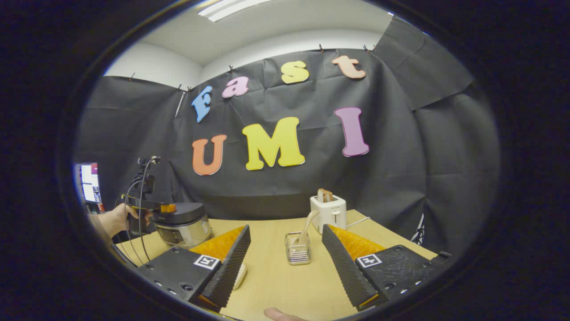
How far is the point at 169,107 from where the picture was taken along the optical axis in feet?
3.168

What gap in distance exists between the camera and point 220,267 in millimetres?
65

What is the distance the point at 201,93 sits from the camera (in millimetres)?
1026

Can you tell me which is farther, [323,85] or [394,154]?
[323,85]

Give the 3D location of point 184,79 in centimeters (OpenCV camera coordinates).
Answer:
(-117.5, -127.2, 107.6)

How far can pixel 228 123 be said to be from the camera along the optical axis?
0.926 m

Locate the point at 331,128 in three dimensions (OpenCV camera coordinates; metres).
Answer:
(0.268, -0.288, 0.748)

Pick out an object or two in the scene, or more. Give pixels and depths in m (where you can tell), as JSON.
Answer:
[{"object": "monitor", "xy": [91, 182]}, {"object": "wooden spoon", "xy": [307, 224]}, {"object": "wire chopstick holder", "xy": [298, 250]}, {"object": "rice cooker", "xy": [183, 225], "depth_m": 0.408}, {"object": "white toaster", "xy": [328, 212], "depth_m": 0.540}]

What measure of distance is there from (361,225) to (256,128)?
2.776 feet

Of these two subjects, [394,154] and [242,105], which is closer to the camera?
[394,154]

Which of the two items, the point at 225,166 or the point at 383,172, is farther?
the point at 225,166

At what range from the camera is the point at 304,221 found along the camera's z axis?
753 mm

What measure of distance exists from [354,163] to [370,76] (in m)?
0.718

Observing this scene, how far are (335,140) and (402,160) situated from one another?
42.9 centimetres

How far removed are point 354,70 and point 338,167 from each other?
0.790m

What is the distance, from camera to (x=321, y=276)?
28.4 cm

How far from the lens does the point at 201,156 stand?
3.136ft

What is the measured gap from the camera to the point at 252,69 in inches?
35.95
